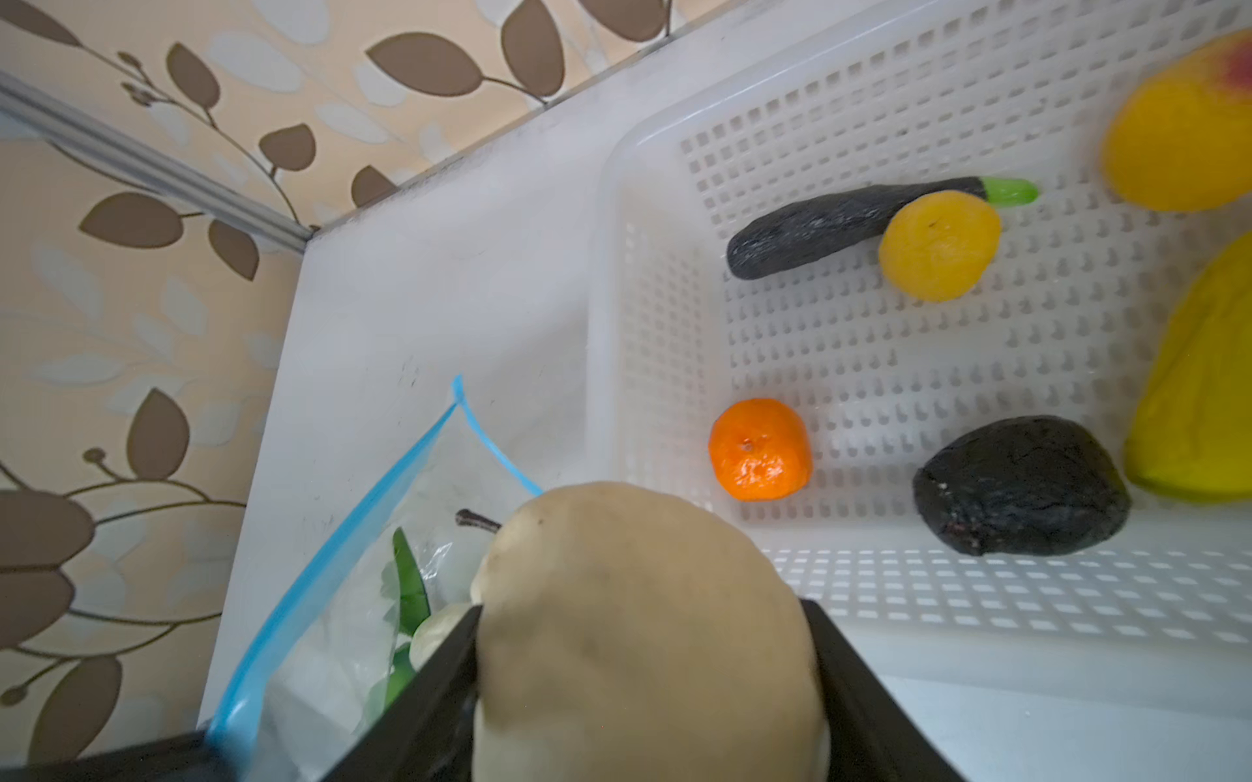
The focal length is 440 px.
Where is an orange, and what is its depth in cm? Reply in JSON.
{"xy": [758, 441], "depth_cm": 24.1}
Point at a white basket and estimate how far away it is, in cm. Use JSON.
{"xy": [945, 88], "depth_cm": 23.1}
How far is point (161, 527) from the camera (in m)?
0.57
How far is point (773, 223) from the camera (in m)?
0.28
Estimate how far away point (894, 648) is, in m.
0.15
